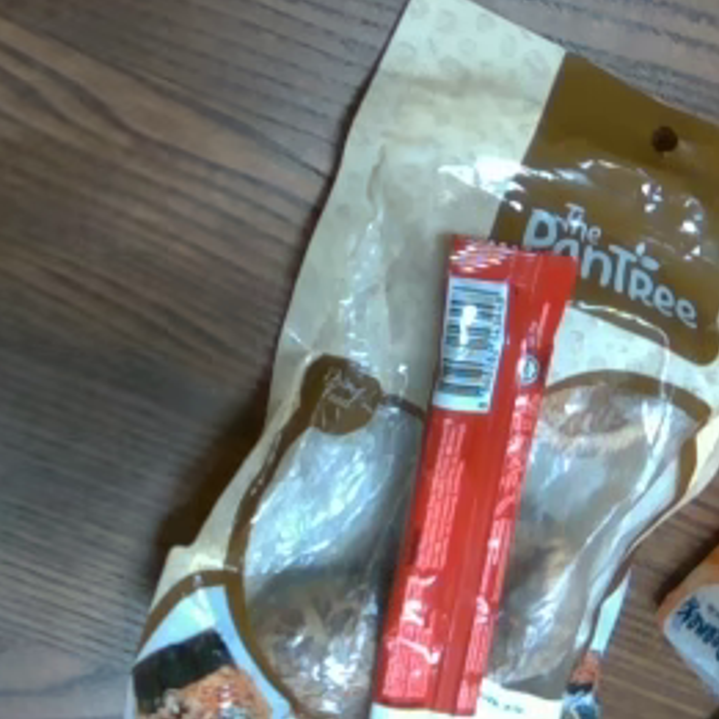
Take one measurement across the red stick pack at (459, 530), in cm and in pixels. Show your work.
True span ≈ 2.7 cm
Endpoints: (408, 521), (508, 539)
Span in the image = √((508 − 408)² + (539 − 521)²) = 102 px
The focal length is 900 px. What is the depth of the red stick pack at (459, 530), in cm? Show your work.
Distance from the camera = focal length × true span ÷ span in the image = 900 × 2.7 ÷ 102 = 23.8 cm
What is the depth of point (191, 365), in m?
0.25
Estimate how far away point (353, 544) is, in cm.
24.3
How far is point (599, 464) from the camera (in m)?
0.24
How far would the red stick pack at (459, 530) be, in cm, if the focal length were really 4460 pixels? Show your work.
Distance from the camera = focal length × true span ÷ span in the image = 4460 × 2.7 ÷ 102 = 118.1 cm
